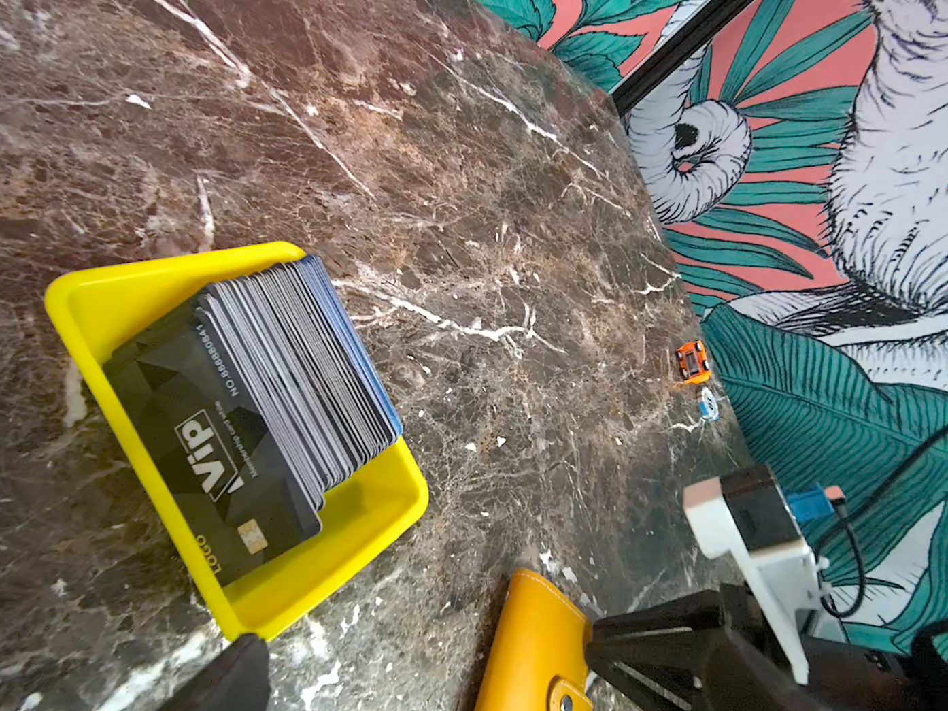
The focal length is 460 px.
If I add a logo on one half, which half makes it overlap the credit cards at pixel x=266, y=395, right or left?
Answer:
Left
Which side of the image is free of the credit cards at pixel x=266, y=395, left or right?
Answer:
Right
